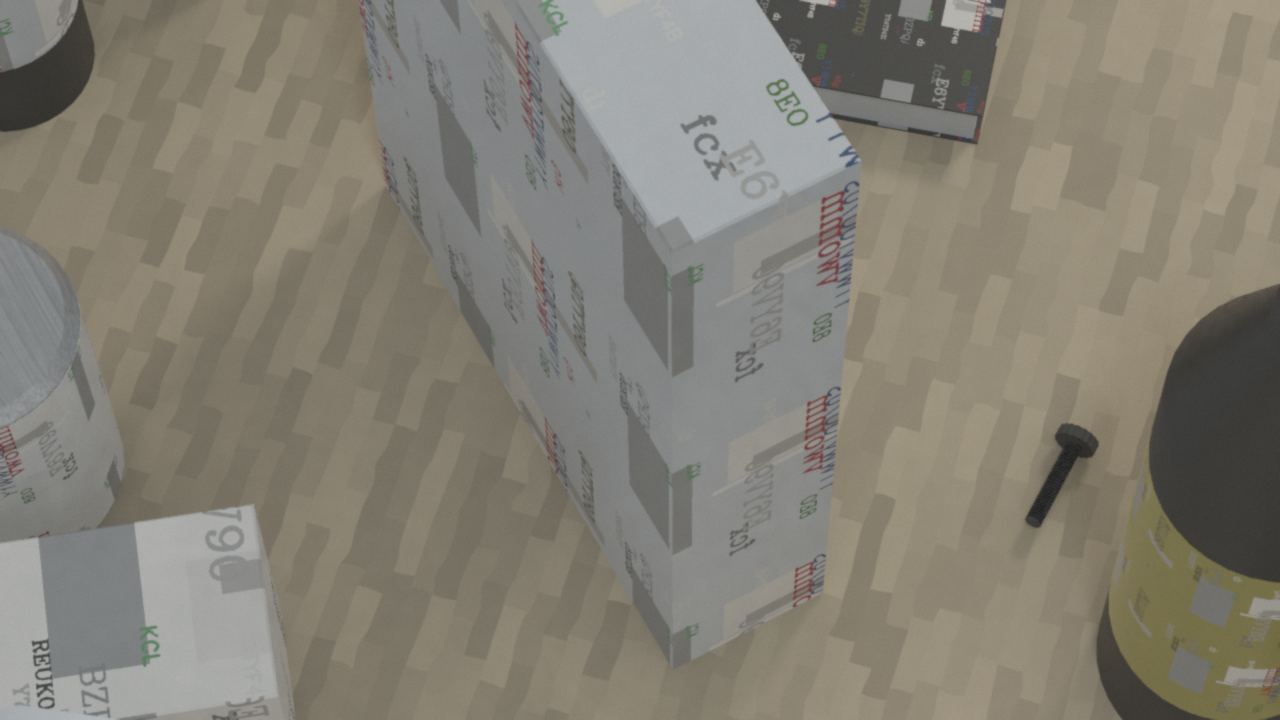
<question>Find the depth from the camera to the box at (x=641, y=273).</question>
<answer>about 0.98 metres</answer>
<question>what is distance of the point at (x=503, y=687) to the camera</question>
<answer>about 1.20 metres</answer>
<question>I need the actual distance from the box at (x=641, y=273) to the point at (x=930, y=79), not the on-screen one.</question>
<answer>about 0.32 metres</answer>
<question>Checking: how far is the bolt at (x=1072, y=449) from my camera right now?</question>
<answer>about 1.22 metres</answer>
